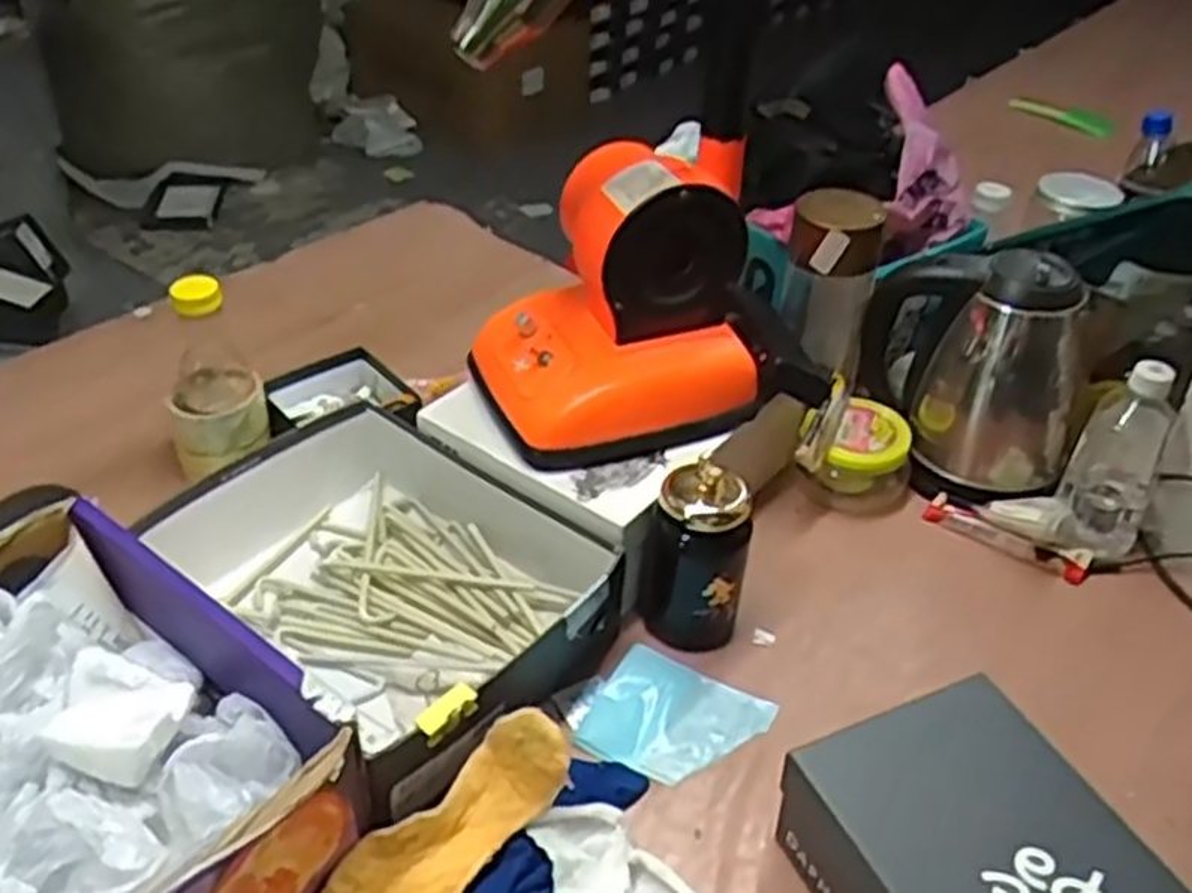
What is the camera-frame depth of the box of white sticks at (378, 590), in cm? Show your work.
Opposite edges: (198, 482), (447, 788)
Physical size across the view ≈ 31.6 cm
Apparent size = √((447 - 198)² + (788 - 482)²) = 395 px
Focal length ≈ 1060 px
Depth = focal length × physical size / apparent size = 1060 × 31.6 / 395 = 84.8 cm
